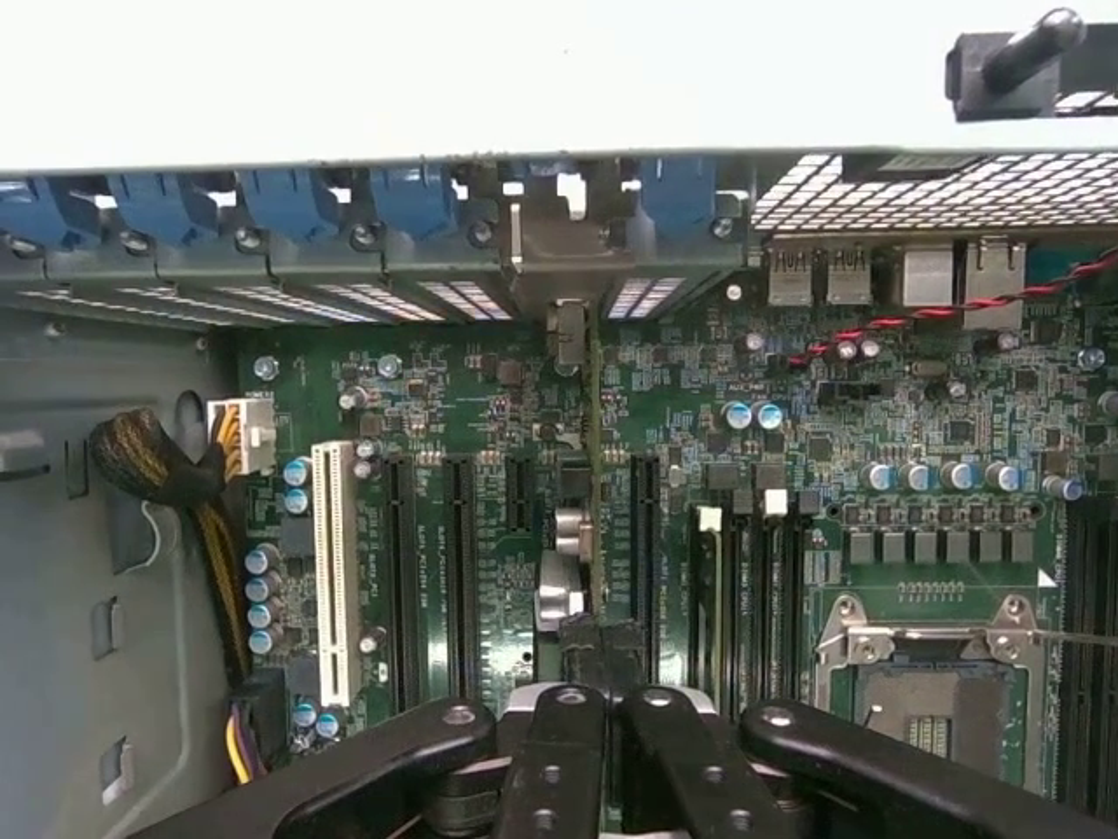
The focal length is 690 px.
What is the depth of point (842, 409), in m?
0.22
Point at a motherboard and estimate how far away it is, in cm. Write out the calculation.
Pixel: (828, 528)
Edge pixels: (249, 495), (1065, 538)
Size in the image = sqrt((1065 - 249)^2 + (538 - 495)^2) = 817 px
Real size ≈ 27.0 cm
Depth = focal length * real size / size in the image = 690 * 27.0 / 817 = 22.8 cm
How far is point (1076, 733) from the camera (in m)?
0.23
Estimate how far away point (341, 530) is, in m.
0.22
